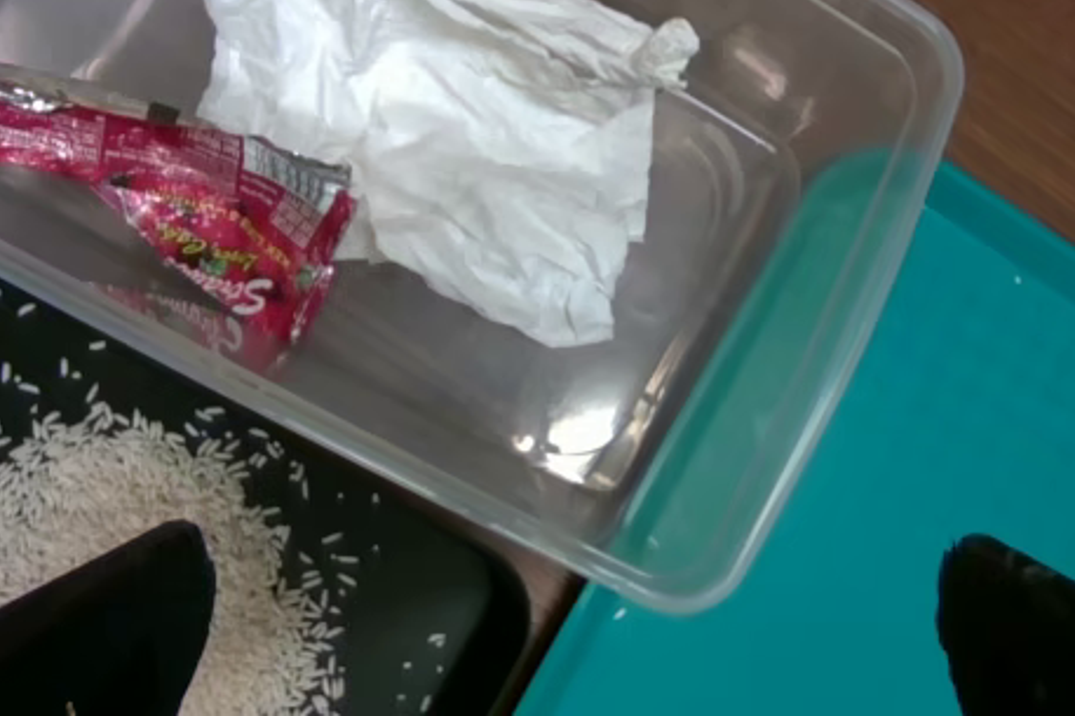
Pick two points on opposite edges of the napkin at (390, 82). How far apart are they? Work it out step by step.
True size ≈ 16.5 cm
Endpoints: (205, 1), (647, 196)
Apparent size = √((647 − 205)² + (196 − 1)²) = 483 px
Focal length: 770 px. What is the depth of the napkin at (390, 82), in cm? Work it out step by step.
Distance from the camera = focal length × true size ÷ apparent size = 770 × 16.5 ÷ 483 = 26.3 cm
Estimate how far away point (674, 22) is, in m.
0.26
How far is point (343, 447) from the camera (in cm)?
18.7
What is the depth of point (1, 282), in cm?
26.3
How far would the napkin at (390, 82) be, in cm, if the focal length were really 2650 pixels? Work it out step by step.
Distance from the camera = focal length × true size ÷ apparent size = 2650 × 16.5 ÷ 483 = 90.5 cm
